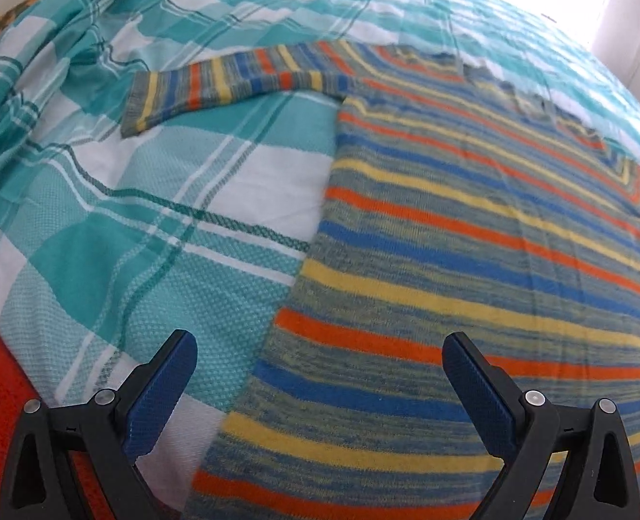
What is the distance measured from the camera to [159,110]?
0.229 metres

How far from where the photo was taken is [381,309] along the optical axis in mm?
144

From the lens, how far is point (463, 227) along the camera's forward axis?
0.172 metres

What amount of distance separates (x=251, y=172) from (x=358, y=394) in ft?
0.485

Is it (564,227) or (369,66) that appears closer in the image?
(564,227)

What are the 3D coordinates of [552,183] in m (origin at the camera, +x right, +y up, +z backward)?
(0.212, 0.067, -0.205)

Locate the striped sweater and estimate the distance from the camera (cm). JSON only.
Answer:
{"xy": [490, 257], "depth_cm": 16.1}

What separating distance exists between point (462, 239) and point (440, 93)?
0.193 meters

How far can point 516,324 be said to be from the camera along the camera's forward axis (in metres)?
0.139

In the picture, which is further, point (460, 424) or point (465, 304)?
point (465, 304)

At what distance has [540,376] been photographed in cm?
12.3

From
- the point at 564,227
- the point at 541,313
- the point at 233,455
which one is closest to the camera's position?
the point at 233,455

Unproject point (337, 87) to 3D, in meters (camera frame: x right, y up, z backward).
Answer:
(0.017, 0.161, -0.246)

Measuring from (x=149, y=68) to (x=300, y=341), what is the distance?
0.369 meters

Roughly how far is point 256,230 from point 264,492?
133 millimetres

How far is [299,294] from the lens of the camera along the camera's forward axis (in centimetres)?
14.5

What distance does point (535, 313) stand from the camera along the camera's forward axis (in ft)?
0.467

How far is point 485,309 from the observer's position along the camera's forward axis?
144 millimetres
